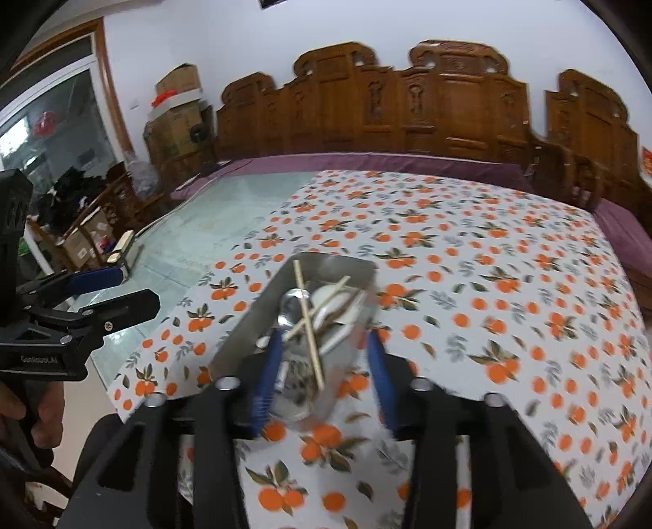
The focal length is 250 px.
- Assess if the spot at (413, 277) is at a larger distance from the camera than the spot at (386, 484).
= yes
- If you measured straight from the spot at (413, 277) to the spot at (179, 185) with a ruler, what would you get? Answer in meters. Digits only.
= 1.855
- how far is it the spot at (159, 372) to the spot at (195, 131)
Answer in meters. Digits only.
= 1.782
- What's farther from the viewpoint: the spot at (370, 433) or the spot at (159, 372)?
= spot at (159, 372)
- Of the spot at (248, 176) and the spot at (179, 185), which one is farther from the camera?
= spot at (179, 185)
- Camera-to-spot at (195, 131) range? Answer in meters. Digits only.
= 1.428
